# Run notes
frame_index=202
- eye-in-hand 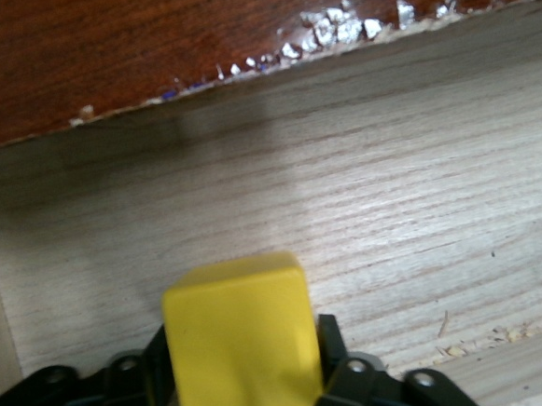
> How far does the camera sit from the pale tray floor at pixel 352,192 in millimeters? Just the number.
171
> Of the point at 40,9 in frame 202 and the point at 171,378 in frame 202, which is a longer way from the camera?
point at 171,378 in frame 202
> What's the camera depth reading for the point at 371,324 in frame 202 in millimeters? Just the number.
171
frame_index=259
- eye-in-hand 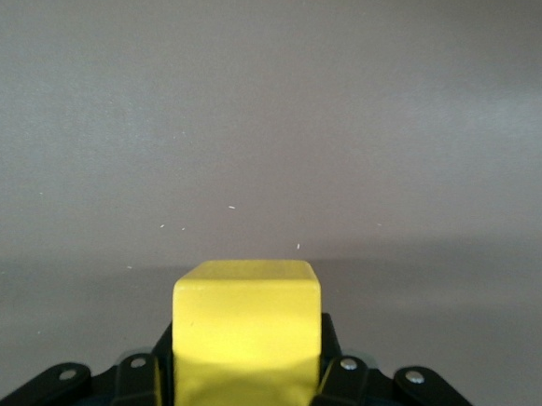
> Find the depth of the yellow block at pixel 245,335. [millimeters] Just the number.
119
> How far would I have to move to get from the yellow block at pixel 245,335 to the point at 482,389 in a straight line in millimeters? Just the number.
210
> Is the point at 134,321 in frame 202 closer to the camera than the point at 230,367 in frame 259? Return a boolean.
false
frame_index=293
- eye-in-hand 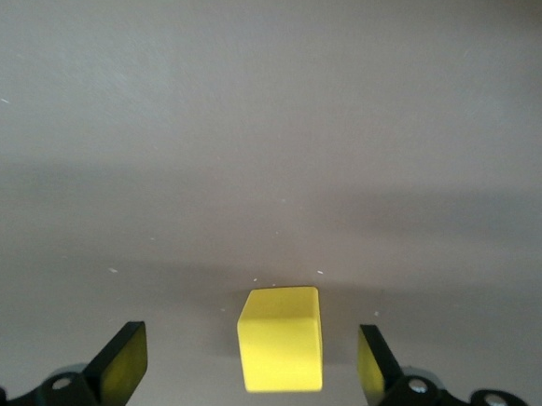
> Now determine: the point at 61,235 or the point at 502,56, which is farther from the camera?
point at 61,235
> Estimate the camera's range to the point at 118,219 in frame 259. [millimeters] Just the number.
237
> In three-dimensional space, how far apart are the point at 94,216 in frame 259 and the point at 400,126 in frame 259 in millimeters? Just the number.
207
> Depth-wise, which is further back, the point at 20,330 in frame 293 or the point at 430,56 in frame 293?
point at 20,330 in frame 293
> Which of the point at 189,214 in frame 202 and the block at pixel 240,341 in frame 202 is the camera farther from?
point at 189,214 in frame 202
